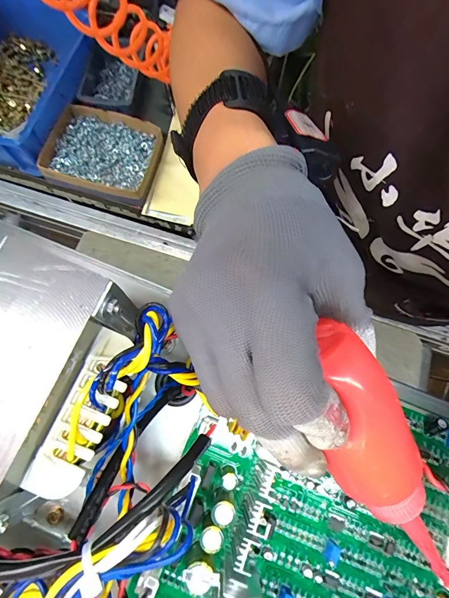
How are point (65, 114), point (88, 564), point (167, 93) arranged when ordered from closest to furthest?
point (88, 564) < point (65, 114) < point (167, 93)

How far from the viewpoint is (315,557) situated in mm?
194

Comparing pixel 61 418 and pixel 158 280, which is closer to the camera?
pixel 61 418

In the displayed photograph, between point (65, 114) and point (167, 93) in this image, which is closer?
point (65, 114)

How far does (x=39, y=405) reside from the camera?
13.6 cm

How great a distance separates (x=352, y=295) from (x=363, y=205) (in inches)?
5.67

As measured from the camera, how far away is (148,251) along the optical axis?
58.3cm

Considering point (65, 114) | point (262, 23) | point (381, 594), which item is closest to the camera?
point (381, 594)

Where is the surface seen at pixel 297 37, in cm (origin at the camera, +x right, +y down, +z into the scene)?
(5.3, -19.0, 24.6)

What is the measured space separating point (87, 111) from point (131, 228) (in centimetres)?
22.0

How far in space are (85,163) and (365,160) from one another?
50.1 cm

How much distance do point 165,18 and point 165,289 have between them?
2.146 ft

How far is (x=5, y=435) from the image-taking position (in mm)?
131

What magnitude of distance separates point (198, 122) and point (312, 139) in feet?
0.246

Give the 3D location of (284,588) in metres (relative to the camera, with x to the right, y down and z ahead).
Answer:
(0.034, 0.163, 0.190)

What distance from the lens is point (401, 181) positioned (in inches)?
8.34

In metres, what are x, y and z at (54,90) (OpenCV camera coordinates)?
(-0.268, -0.329, 0.534)

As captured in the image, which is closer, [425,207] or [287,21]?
[425,207]

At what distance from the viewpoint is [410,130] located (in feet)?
0.626

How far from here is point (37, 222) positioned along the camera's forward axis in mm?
638

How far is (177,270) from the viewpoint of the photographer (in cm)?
57.4

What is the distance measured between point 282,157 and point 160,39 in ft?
1.465

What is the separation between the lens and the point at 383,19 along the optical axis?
0.576ft
